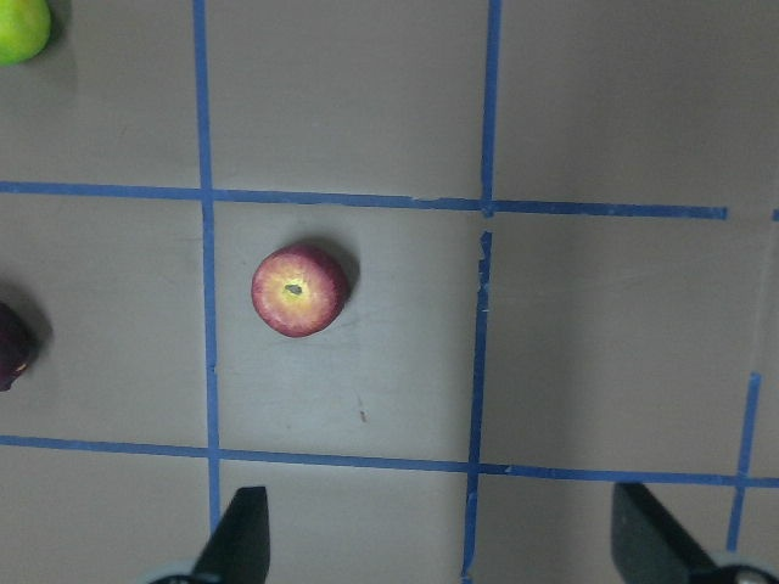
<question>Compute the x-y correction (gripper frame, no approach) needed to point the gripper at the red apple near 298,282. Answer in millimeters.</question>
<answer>left: 86 mm / up: 35 mm</answer>
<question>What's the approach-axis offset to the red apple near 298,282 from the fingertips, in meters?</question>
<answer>0.276 m</answer>
